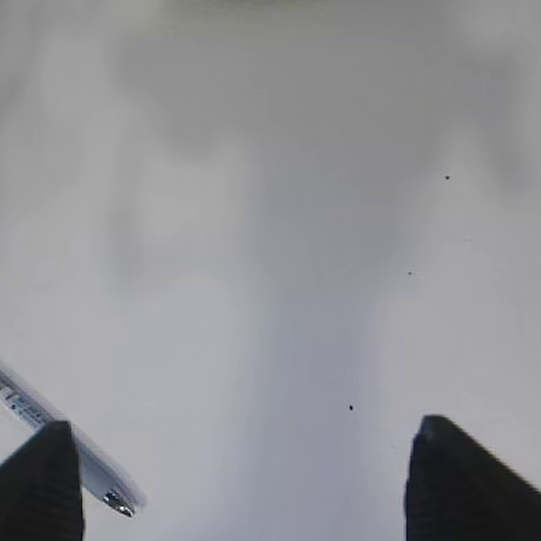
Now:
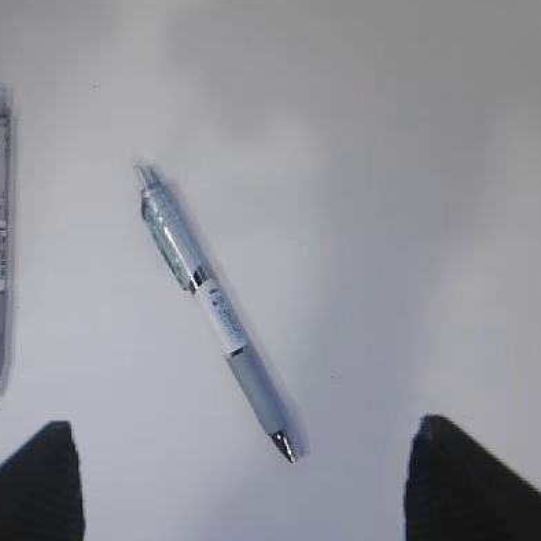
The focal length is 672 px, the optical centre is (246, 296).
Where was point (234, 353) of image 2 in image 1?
hidden
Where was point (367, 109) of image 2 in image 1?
[62, 196]
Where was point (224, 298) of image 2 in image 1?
[25, 399]
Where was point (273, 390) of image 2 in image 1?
[96, 459]
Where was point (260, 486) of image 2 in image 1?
out of view
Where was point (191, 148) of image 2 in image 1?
out of view
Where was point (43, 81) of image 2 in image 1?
out of view
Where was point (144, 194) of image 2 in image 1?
out of view
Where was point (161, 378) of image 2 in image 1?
hidden
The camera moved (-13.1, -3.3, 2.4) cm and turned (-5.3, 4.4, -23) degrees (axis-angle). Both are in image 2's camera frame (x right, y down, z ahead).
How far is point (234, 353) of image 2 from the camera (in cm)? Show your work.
Match in image 1: hidden, so can't triangulate
Depth by eye ≈ 30.2 cm
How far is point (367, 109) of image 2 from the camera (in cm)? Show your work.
Match in image 1: (62, 196)
Lens distortion: small
Without the rotation = (62, 196) rotated by (5.3, -4.4, 23) degrees = (71, 52)
Disparity in x = 71 - 367 = -296 px
Pixels from centre = 71 - 246 = -175 px
Depth = (focal length * move right - pixels from centre * move ahead) / disparity = (672 * (-13.1) - (-175) * 2.4) / (-296) = (-8803.2 - (-420)) / (-296) = -8383.2 / (-296) = 28.3 cm
